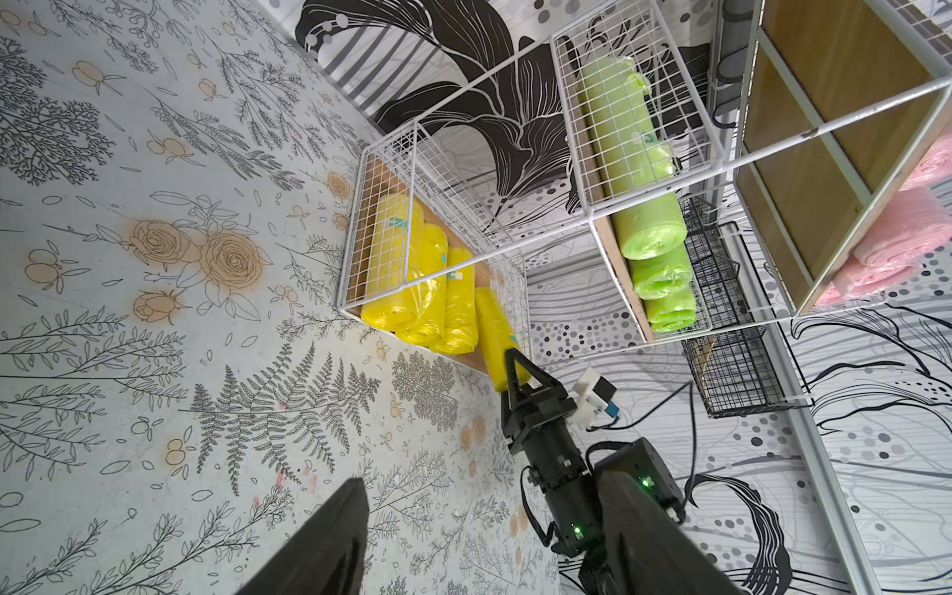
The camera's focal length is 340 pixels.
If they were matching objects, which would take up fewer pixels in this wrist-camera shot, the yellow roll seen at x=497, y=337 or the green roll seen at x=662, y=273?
the yellow roll
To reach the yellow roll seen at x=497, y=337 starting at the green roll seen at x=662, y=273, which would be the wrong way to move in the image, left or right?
right
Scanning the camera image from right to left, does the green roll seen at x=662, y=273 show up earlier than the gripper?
yes
